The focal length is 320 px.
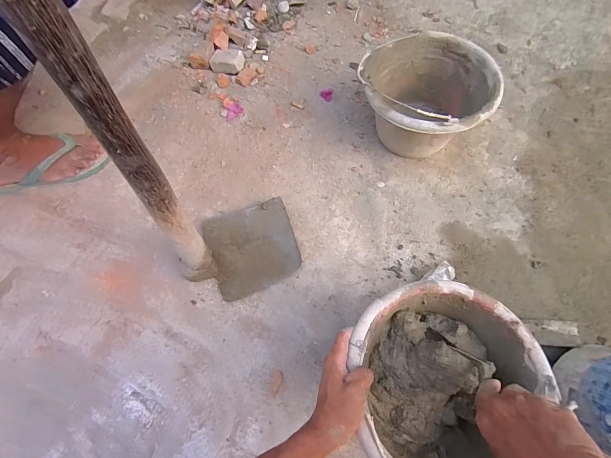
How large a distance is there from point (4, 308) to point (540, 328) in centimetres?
97.3

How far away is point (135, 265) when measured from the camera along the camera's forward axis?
628mm

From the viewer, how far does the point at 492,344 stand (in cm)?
45.0

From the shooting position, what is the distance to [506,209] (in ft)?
2.148

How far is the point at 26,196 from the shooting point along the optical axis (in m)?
0.662

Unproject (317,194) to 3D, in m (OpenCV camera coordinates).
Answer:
(0.026, -0.074, 0.683)

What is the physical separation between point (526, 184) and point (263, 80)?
25.45 inches

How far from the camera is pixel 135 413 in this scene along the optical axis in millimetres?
542

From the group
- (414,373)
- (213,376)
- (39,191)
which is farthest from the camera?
(39,191)

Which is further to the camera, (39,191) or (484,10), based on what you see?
(484,10)

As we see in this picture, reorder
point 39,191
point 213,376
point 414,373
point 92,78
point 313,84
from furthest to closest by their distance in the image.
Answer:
point 313,84 > point 39,191 > point 213,376 > point 414,373 > point 92,78

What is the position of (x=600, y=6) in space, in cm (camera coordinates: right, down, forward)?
(70.7, -53.3, 77.0)

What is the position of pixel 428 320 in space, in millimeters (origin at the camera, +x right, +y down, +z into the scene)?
(185, 137, 481)

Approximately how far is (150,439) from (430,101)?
0.854 m

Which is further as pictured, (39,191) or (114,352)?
(39,191)

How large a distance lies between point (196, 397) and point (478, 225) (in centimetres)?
61.5

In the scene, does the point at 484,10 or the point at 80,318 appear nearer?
the point at 80,318

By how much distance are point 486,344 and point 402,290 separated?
15.1cm

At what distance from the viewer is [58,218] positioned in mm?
662

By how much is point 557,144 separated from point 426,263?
1.436ft

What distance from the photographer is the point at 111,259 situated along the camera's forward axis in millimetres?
639

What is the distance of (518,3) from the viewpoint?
2.612 ft

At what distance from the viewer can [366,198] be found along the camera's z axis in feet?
2.194
